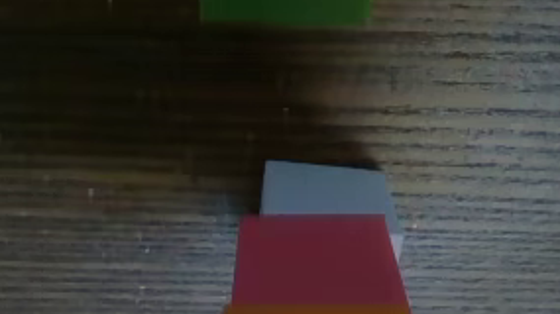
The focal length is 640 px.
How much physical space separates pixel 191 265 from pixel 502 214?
0.071 meters

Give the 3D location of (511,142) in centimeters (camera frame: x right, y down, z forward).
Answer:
(5.0, -0.3, 13.4)

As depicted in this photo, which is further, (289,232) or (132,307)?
(132,307)

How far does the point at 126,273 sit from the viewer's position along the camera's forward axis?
0.148 meters

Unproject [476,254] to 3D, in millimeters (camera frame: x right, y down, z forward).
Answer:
(46, 23, 146)

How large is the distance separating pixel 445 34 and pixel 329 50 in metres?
0.023

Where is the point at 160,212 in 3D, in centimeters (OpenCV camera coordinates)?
(-2.6, 1.2, 14.1)

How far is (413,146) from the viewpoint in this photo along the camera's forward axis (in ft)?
0.442

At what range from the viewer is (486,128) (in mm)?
133

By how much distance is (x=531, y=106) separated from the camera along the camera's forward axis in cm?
13.1

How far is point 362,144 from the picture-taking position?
13.4 centimetres

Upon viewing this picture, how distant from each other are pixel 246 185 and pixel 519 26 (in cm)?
6.5

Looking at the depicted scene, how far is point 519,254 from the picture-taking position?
0.481ft

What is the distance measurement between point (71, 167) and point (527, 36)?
0.098 m

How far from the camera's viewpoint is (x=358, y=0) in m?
0.095

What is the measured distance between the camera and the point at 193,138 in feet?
0.438

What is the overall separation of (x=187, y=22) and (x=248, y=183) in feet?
0.120

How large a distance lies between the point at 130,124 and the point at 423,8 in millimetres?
63

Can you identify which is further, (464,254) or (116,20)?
(464,254)

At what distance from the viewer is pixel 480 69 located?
0.128 meters
